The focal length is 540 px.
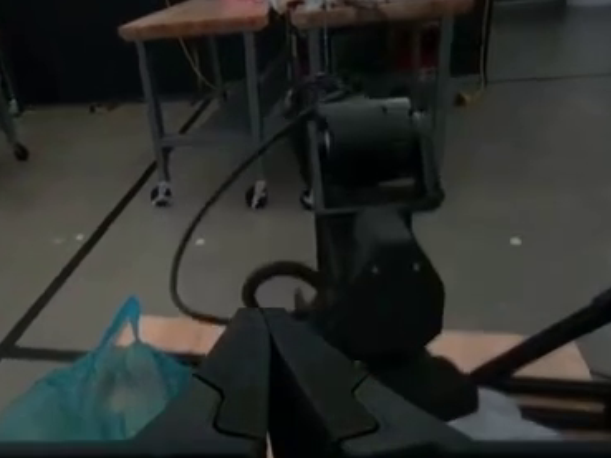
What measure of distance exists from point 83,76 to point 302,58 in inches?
113.03

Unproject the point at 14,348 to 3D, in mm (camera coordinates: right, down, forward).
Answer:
(-1185, 487, 2019)

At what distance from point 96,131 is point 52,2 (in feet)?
4.347

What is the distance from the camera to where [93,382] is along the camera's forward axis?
27.17 inches

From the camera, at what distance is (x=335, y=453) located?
64 mm

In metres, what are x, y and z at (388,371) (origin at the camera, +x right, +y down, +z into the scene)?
(0.055, 0.098, 0.377)

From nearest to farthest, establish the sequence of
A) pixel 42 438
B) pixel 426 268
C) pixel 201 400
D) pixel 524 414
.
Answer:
pixel 201 400 → pixel 426 268 → pixel 42 438 → pixel 524 414

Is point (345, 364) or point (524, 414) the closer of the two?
point (345, 364)

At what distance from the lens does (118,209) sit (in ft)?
10.095

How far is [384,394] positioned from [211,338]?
0.891m

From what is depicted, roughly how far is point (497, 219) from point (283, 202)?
1.095 metres

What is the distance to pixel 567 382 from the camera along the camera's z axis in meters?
0.798

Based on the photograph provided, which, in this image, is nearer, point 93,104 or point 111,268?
point 111,268

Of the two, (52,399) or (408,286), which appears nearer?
(408,286)

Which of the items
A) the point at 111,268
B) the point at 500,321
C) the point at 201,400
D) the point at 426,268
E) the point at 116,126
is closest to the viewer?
the point at 201,400

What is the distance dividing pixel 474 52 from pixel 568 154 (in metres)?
1.745

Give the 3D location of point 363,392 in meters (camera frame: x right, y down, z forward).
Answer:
(0.007, 0.021, 0.072)

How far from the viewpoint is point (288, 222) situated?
285.8 cm

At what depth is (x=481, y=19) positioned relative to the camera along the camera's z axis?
4632mm

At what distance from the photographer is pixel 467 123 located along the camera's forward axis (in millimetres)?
3947

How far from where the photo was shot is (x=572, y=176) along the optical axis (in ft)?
10.316

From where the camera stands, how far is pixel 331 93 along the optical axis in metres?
0.499

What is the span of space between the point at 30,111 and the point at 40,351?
3.862 m
